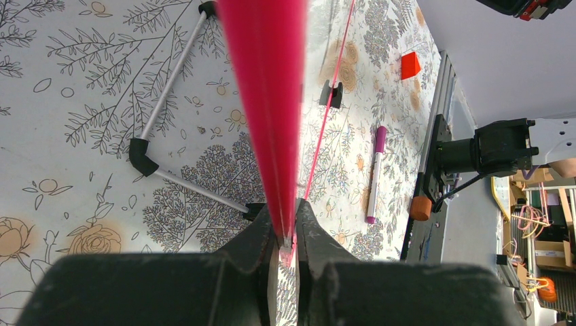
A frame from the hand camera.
[request] For this image, is point (532, 64) less than 1000mm away from the camera? Return a boolean.
[reply] True
[request] Camera-to-point (77, 222) range? No need to be exact. Reply in plain English.
[reply] It's 166mm away.
[request] From the camera's point of view, how much farther is point (519, 230) than point (414, 100)? No need to be exact. Reply in plain English.
[reply] It's 2598mm farther away.
[request] Is the camera closer to point (227, 64) than to point (440, 117)? Return a boolean.
[reply] True
